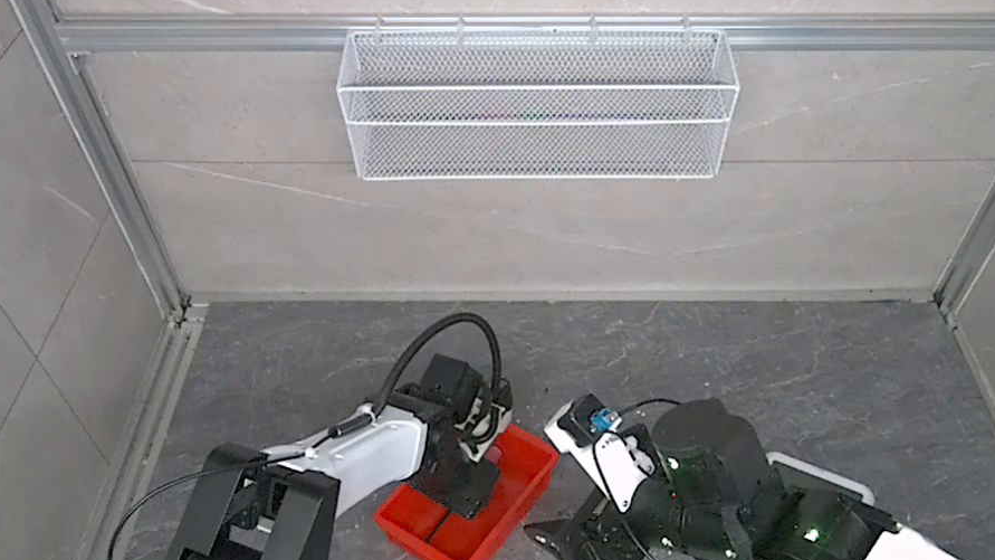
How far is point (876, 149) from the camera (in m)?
1.07
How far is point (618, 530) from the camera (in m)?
0.66
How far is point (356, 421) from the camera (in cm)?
65.8
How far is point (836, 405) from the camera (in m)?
1.11
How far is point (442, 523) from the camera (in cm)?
98.5
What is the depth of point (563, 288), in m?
1.27
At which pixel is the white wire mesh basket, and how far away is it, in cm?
(401, 111), 90.7 cm
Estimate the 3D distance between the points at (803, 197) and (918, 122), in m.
0.17
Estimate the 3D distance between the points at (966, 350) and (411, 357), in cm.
91.0
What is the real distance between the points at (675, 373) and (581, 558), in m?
0.54
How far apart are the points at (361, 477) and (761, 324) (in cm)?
76.0
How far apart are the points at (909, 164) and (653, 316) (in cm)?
40.1
